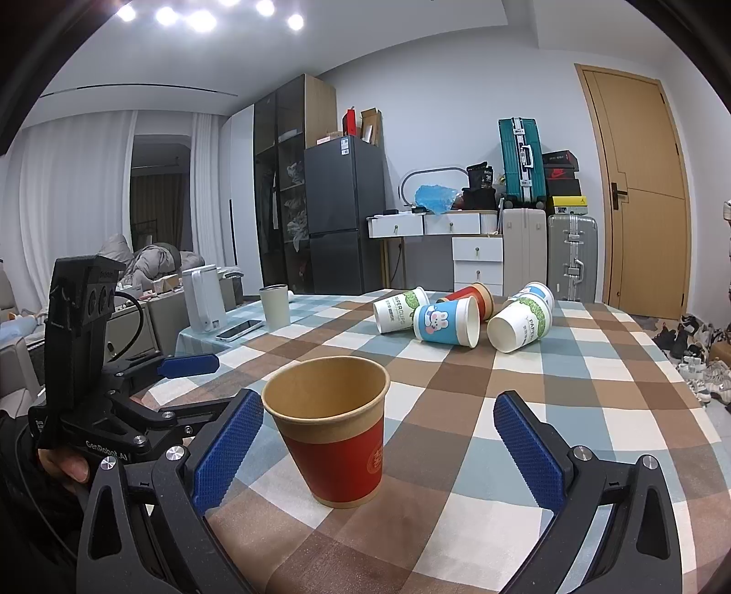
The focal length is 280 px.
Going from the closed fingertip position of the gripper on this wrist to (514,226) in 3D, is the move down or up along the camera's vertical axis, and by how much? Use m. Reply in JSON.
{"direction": "up", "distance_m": 0.618}

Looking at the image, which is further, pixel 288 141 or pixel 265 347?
pixel 288 141

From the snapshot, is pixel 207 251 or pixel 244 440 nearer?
pixel 244 440

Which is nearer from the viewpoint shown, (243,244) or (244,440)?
(244,440)

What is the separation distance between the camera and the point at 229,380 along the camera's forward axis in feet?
1.092

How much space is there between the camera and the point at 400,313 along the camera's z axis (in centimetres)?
45.1

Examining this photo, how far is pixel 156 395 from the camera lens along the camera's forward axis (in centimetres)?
28.2

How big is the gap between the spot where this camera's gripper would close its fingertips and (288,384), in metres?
0.073

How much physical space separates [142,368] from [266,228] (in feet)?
9.534

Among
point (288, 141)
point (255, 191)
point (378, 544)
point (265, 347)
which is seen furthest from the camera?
point (255, 191)

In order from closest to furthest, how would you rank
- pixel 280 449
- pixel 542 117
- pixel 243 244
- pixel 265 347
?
1. pixel 280 449
2. pixel 265 347
3. pixel 542 117
4. pixel 243 244

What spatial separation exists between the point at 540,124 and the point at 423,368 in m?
2.449

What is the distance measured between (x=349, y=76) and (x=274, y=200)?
1.642 metres

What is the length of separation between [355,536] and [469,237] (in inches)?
73.82

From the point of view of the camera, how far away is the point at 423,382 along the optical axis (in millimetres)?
312

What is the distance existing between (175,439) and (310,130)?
9.209 ft

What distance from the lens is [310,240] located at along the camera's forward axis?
2346 millimetres

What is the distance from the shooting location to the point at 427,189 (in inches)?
74.25

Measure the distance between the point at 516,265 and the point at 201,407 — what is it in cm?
187.8

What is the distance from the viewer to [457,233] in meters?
1.808

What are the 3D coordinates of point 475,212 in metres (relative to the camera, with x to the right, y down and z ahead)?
(0.661, -0.701, 1.725)

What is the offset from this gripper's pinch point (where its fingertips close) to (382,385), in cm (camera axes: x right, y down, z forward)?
(0.2, 0.3, 2.9)

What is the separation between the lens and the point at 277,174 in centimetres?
244.7

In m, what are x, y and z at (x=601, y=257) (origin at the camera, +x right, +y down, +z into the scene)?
(1.827, -0.474, 1.713)

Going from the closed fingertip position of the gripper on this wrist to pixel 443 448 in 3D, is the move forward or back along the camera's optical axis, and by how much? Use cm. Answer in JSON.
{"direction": "forward", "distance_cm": 7.5}

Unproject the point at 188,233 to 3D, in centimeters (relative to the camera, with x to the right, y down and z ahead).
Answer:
(-319.0, -139.0, 376.9)

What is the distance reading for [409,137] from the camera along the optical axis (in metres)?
2.175
